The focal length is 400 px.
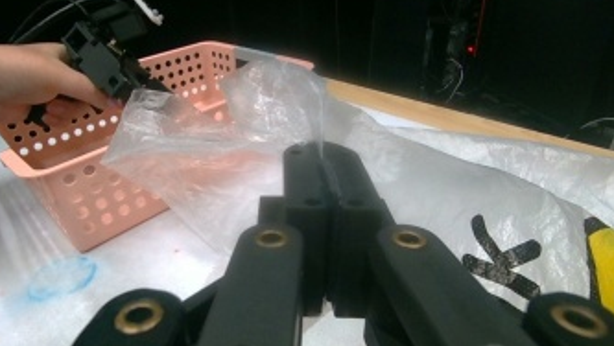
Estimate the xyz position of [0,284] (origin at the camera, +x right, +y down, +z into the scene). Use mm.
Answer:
(-231, 84, 290)

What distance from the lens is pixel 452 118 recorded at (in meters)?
0.522

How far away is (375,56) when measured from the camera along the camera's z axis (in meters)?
1.496

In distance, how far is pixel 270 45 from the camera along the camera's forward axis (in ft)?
5.300

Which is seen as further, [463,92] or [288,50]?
[463,92]

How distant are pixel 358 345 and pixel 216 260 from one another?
0.128m

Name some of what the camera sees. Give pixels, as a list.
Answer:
- clear plastic bag [211,138]

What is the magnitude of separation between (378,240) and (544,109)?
6.083 ft

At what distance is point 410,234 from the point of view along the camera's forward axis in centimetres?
7.6

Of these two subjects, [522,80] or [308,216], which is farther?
[522,80]

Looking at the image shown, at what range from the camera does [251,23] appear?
5.240 feet

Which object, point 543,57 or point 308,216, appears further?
point 543,57

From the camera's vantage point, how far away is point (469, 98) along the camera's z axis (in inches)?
74.25

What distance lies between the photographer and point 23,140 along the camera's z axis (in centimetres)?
42.1

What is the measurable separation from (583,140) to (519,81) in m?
0.350

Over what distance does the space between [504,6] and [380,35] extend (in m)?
0.642

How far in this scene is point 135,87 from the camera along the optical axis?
35.0 centimetres

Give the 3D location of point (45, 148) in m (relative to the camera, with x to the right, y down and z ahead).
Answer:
(-0.299, -0.028, 0.438)
